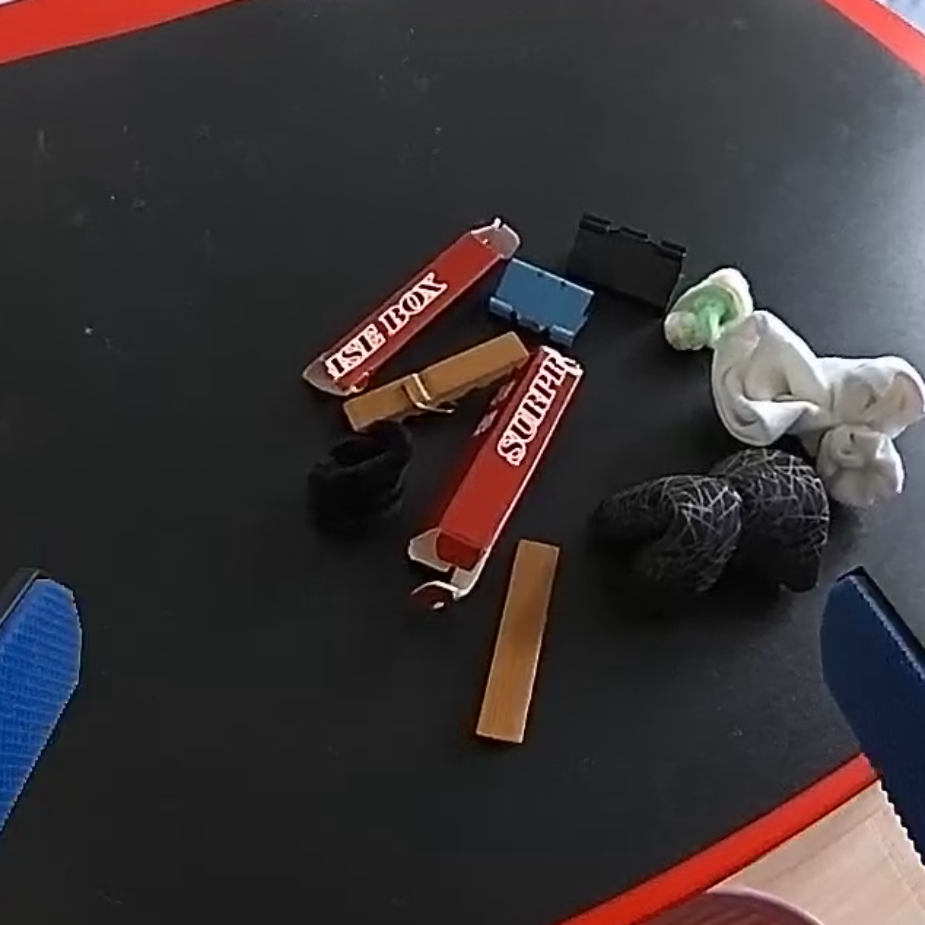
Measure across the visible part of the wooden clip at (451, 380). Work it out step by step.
Actual size ≈ 6.0 cm
Endpoints: (348, 425), (525, 349)
Size in pixels = √((525 − 348)² + (425 − 349)²) = 193 px
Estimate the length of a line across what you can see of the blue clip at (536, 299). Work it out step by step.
Actual size ≈ 3.2 cm
Endpoints: (499, 282), (582, 322)
Size in pixels = √((582 − 499)² + (322 − 282)²) = 92 px
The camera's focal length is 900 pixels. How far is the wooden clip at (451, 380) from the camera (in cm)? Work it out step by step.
Depth = focal length × actual size / size in pixels = 900 × 6.0 / 193 = 28.0 cm
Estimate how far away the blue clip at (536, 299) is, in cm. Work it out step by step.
Depth = focal length × actual size / size in pixels = 900 × 3.2 / 92 = 31.3 cm
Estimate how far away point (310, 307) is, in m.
0.311
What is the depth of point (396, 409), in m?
0.274
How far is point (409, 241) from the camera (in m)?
0.336
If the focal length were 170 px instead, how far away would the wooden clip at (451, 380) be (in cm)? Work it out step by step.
Depth = focal length × actual size / size in pixels = 170 × 6.0 / 193 = 5.3 cm
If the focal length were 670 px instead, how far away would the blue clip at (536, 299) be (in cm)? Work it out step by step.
Depth = focal length × actual size / size in pixels = 670 × 3.2 / 92 = 23.3 cm
